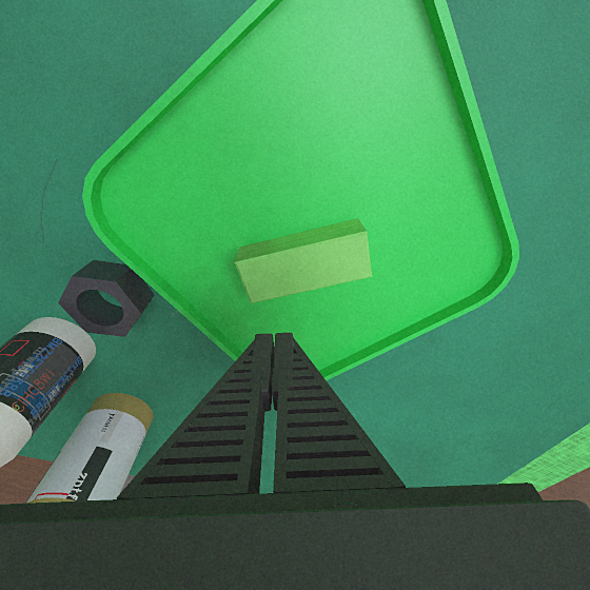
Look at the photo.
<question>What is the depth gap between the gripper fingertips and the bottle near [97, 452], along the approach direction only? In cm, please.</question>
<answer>~2.3 centimetres</answer>
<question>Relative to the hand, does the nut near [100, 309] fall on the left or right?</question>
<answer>left</answer>
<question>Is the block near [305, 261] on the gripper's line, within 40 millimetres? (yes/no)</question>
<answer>yes</answer>
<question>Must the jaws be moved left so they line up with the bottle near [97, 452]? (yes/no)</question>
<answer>yes</answer>
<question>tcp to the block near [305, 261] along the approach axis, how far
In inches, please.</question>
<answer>~1.8 inches</answer>
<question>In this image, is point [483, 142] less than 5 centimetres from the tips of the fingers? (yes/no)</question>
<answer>no</answer>
